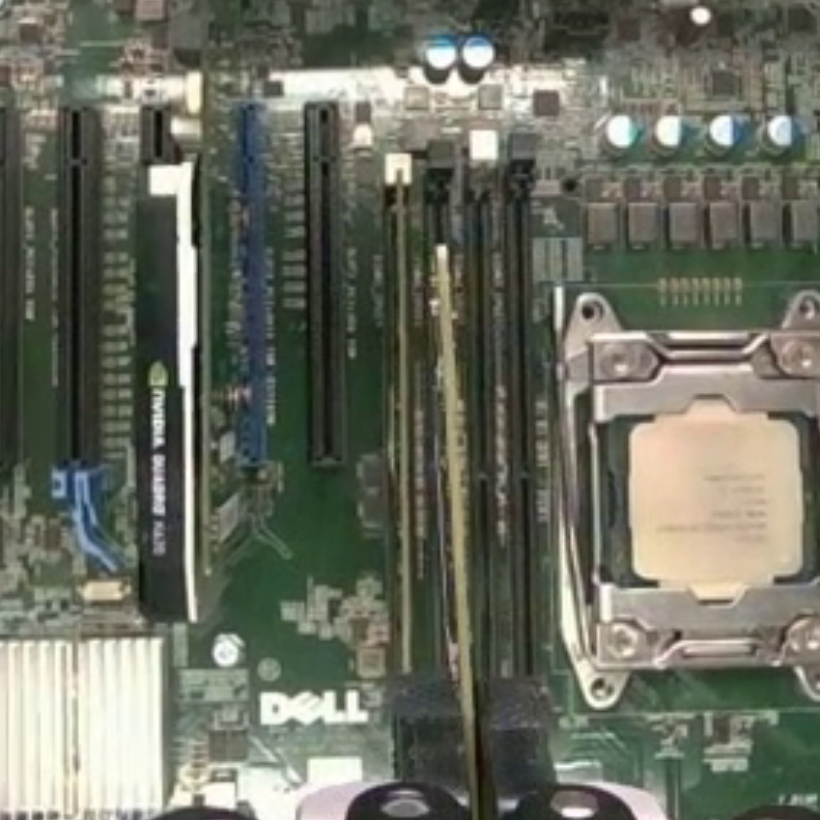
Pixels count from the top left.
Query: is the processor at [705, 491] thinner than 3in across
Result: Yes.
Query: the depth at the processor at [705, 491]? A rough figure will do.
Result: 11in.
